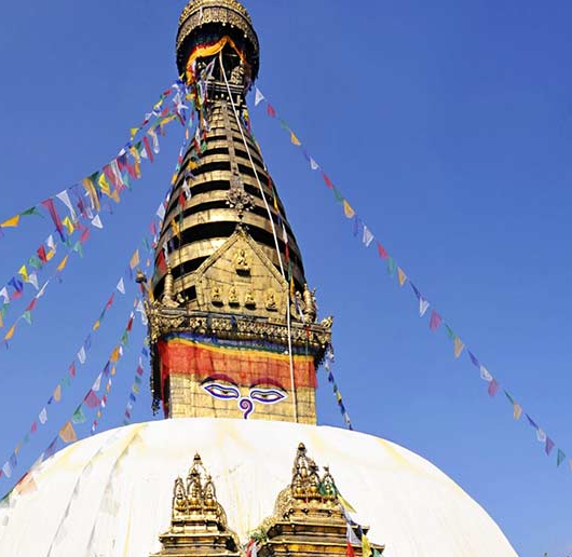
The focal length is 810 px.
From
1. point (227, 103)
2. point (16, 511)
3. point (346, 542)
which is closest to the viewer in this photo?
point (346, 542)

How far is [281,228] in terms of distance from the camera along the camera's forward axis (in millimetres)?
36794

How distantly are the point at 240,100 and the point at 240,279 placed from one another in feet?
38.7

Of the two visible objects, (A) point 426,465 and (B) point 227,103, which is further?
(B) point 227,103

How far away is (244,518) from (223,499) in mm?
808

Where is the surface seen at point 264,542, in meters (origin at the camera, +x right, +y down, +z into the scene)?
(-0.51, 6.46, 19.52)

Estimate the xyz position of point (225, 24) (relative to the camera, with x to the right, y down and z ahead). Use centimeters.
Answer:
(-299, -1217, 4014)

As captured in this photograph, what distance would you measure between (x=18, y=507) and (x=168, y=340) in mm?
8720

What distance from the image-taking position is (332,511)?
66.0 feet

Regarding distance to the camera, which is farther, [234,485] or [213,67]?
[213,67]

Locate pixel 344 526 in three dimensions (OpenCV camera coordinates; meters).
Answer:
(1.47, 6.16, 20.03)

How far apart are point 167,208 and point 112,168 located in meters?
15.9

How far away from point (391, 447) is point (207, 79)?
21.0 m

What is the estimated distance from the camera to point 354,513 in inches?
889

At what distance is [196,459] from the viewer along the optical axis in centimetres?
1996

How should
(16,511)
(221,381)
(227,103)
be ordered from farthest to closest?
(227,103) > (221,381) > (16,511)

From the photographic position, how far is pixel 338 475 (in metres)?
24.2

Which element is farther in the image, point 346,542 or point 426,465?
point 426,465

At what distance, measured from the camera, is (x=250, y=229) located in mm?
35004

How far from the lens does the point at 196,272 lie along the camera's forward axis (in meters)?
32.3

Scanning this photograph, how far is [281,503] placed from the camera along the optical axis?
20294mm

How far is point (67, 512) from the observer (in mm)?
21939

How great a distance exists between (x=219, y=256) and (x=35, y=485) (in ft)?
40.2
